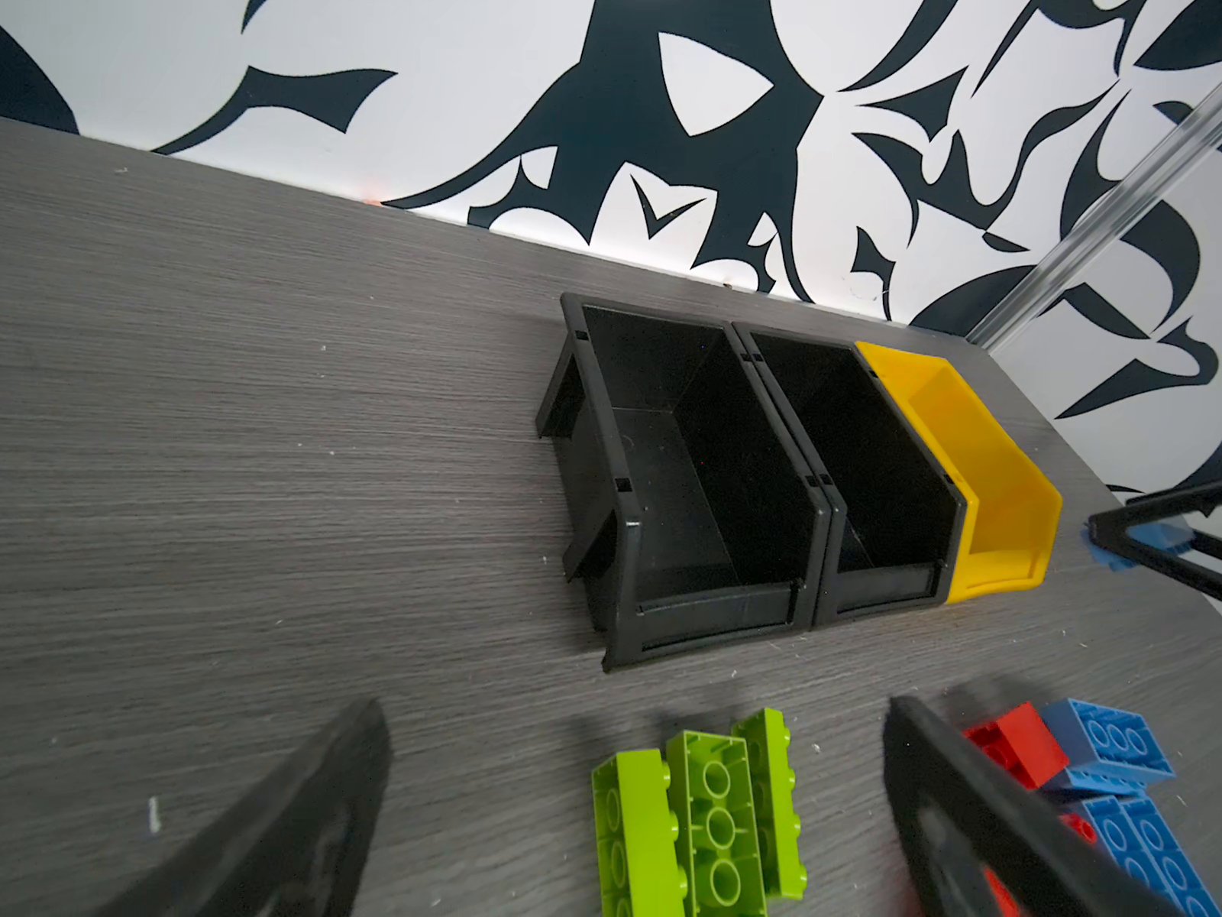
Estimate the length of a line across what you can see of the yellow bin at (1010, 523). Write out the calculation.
True size ≈ 18.4 cm
Edge pixels: (936, 358), (1018, 590)
Size in the image = √((1018 - 936)² + (590 - 358)²) = 246 px
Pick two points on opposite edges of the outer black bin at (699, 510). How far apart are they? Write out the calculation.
True size ≈ 18.1 cm
Edge pixels: (647, 310), (718, 641)
Size in the image = √((718 - 647)² + (641 - 310)²) = 339 px
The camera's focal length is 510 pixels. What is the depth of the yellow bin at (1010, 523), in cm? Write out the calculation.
Depth = focal length · true size / size in the image = 510 · 18.4 / 246 = 38.1 cm
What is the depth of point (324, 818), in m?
0.079
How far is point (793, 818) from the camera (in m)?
0.213
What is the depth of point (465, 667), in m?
0.227
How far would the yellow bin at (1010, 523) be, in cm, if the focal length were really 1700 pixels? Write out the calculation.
Depth = focal length · true size / size in the image = 1700 · 18.4 / 246 = 127.2 cm
